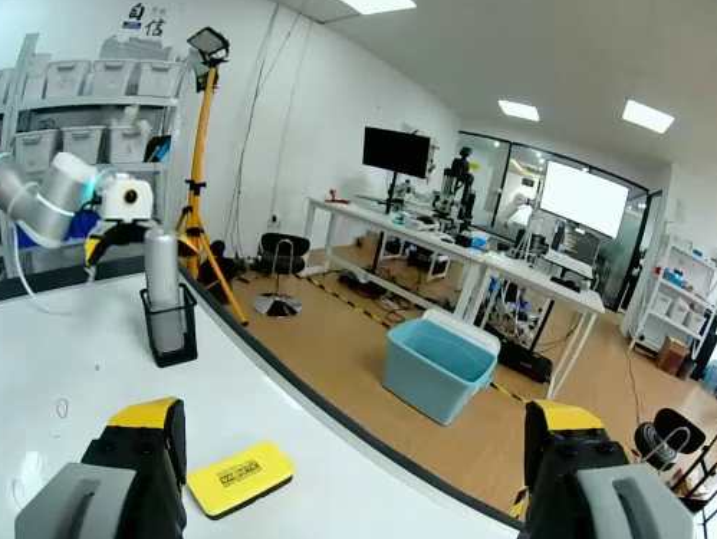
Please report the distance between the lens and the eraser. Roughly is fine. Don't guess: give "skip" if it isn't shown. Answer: 0.2 meters
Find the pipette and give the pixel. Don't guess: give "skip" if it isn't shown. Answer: skip
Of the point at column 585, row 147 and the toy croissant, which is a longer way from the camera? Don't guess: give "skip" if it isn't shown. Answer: skip
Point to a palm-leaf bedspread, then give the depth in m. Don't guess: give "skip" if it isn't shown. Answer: skip
